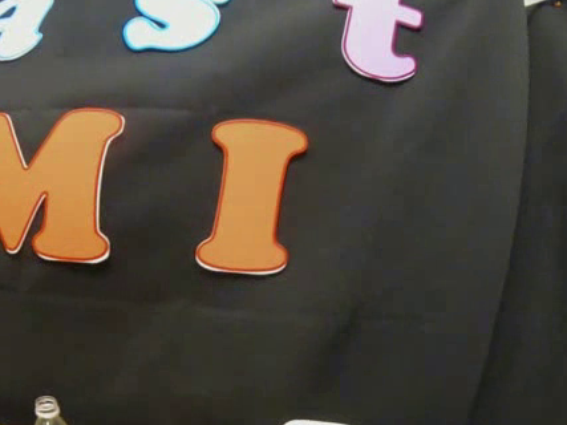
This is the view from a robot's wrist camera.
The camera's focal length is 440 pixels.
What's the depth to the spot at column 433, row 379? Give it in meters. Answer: It's about 0.797 meters away.
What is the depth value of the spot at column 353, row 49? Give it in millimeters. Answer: It's 798 millimeters away.
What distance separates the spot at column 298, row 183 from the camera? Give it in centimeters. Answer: Depth: 78.8 centimeters.
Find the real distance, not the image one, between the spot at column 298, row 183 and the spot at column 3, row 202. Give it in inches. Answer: My estimate is 21.7 inches.
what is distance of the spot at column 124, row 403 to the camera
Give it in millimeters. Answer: It's roughly 724 millimeters from the lens.
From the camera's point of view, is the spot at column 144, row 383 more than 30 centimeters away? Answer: yep
